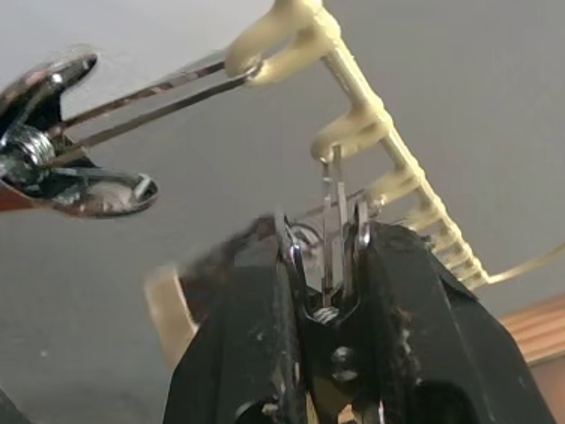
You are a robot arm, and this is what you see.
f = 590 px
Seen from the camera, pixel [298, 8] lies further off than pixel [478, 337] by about 23 mm.
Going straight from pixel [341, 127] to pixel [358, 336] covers 45 mm.
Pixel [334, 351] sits 87 mm from the camera.
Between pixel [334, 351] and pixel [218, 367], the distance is 23 mm.
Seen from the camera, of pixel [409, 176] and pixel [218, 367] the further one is pixel [409, 176].
